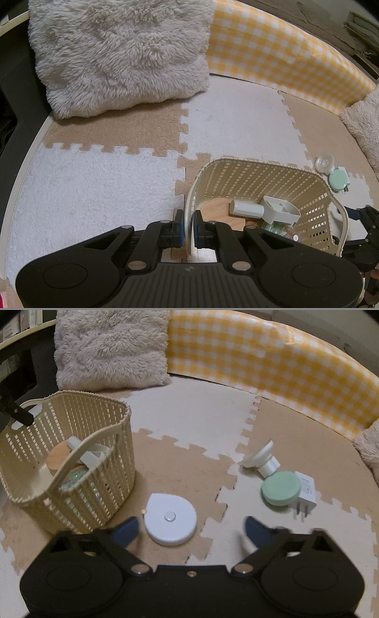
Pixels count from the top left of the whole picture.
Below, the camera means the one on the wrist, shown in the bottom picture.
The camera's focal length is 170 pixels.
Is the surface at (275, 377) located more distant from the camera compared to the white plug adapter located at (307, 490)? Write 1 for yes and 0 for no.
1
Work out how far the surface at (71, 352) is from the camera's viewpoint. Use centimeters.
29.7 cm.
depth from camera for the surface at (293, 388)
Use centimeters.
36.3 cm.
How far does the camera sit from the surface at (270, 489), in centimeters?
19.9 cm.
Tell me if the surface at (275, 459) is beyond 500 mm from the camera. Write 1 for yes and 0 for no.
0
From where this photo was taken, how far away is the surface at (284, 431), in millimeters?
319 mm.
